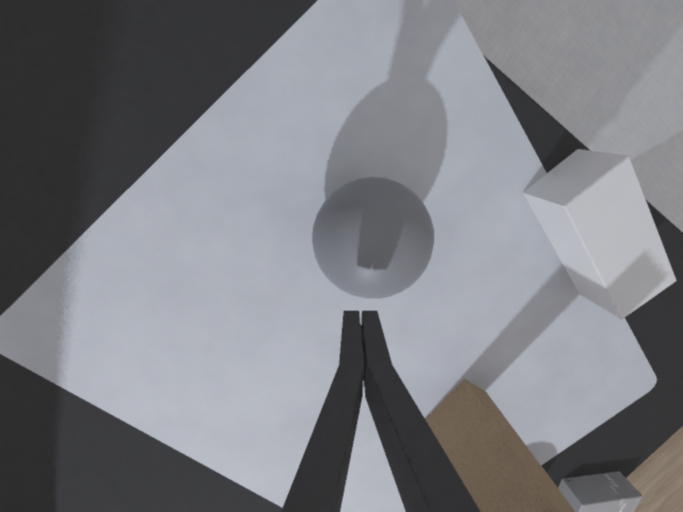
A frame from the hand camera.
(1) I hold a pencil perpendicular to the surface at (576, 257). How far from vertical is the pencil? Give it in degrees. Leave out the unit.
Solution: 90
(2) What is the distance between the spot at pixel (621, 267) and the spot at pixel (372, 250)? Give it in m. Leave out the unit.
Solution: 0.18
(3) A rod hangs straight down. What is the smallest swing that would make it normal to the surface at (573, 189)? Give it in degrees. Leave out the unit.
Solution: 89
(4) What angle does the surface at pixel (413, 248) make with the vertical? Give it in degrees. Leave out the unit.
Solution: 66
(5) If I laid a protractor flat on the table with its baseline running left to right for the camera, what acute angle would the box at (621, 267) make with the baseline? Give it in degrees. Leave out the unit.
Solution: 51
